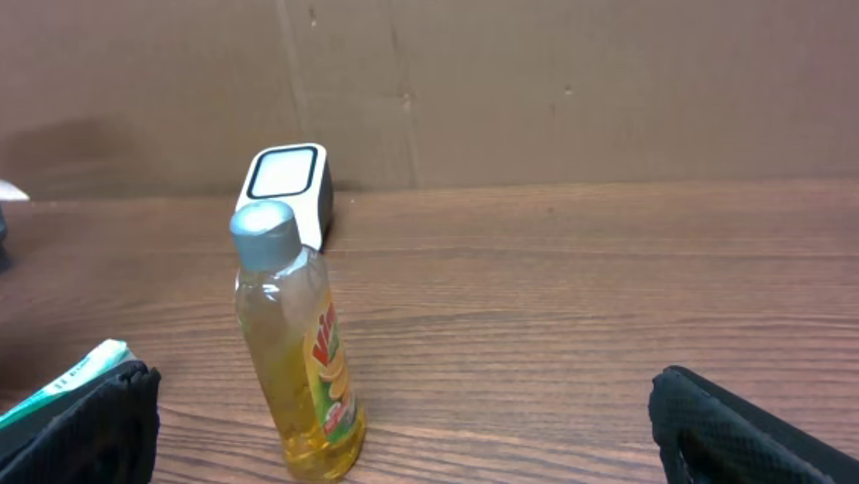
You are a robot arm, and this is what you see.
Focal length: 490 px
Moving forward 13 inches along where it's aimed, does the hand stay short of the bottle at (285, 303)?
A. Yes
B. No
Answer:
B. No
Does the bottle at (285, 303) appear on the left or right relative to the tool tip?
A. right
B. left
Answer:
B. left
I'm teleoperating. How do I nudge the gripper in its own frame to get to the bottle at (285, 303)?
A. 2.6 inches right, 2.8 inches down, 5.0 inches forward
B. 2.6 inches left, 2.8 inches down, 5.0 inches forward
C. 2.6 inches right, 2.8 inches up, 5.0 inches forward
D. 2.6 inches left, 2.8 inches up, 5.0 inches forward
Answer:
B. 2.6 inches left, 2.8 inches down, 5.0 inches forward
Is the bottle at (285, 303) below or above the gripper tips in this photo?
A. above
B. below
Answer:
A. above
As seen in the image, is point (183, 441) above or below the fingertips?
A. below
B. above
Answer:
A. below
